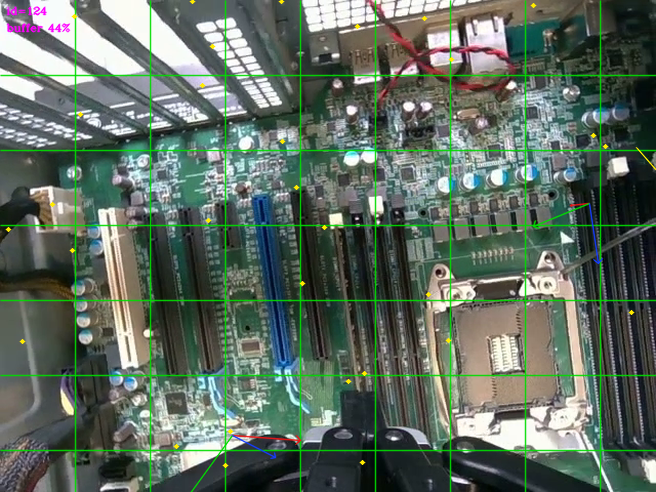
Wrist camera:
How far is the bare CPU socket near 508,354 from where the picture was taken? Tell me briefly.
Somewhere near 8.4 inches.
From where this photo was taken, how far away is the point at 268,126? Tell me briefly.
Looks like 8.6 inches.
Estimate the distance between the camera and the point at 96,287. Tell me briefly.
That's 9.0 inches.
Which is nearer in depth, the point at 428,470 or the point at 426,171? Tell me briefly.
The point at 428,470 is nearer the lens.
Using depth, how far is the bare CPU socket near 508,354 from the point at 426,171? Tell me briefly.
My estimate is 4.2 inches.
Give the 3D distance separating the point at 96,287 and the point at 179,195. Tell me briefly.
That's roughly 2.8 inches.
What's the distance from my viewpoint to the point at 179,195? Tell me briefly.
Looks like 8.8 inches.
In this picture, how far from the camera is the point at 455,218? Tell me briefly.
I'd say 8.2 inches.
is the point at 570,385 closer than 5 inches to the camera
No.
